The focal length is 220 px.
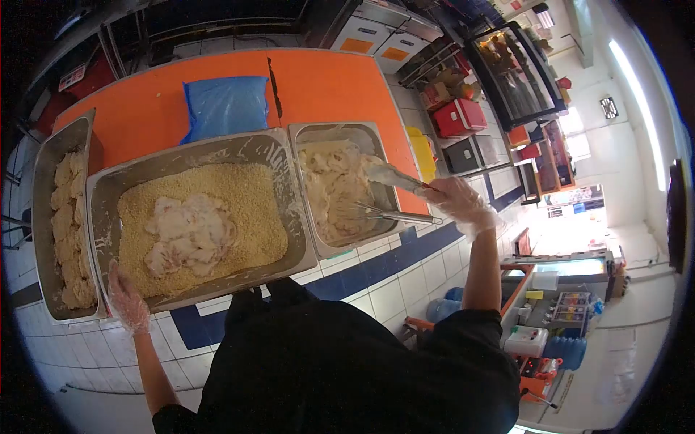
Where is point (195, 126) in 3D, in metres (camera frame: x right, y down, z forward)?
(-0.373, -0.229, 0.447)

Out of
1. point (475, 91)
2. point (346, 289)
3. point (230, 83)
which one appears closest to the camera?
point (230, 83)

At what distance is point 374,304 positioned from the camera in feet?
4.803

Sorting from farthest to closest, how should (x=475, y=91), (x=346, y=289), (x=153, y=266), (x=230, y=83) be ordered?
(x=475, y=91) → (x=346, y=289) → (x=230, y=83) → (x=153, y=266)

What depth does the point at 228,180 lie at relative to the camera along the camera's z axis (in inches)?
19.88

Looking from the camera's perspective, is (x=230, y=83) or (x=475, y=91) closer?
(x=230, y=83)

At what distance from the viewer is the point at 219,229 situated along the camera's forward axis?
1.515ft

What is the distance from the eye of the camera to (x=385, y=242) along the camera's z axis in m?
1.589

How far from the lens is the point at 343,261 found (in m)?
1.434

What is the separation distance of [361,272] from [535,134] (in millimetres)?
1733

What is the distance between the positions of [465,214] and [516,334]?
1.494 m

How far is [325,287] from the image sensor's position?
4.470ft

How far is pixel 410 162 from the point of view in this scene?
793mm

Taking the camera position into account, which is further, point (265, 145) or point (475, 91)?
point (475, 91)

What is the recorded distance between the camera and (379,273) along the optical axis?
1.544 meters

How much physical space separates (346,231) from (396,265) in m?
1.118

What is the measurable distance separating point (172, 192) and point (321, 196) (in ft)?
1.277

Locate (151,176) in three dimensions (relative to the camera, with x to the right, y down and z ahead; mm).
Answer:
(-442, -92, 373)

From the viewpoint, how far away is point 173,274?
0.386 m

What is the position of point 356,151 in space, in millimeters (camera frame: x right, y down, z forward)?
(42, -190, 636)

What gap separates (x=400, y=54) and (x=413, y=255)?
162.4 cm

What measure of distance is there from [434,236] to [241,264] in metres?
1.689
